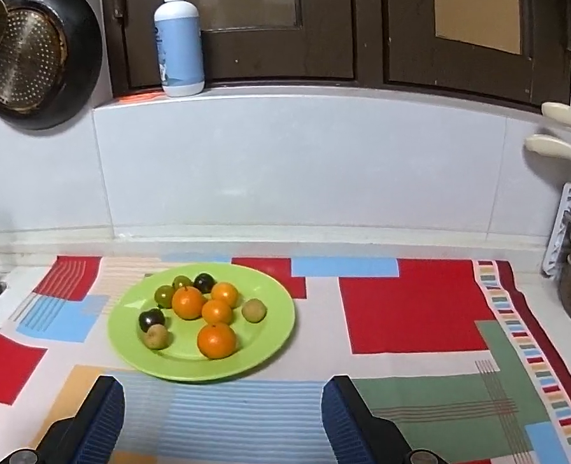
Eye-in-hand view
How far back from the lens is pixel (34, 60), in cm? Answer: Approx. 40.2 centimeters
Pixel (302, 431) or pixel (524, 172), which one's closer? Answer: Pixel (302, 431)
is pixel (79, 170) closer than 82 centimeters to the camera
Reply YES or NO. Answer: YES
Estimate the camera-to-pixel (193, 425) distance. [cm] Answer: Approx. 31.5 centimeters
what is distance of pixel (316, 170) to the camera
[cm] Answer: Approx. 52.9 centimeters
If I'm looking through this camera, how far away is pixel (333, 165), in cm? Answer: Approx. 52.6 centimeters
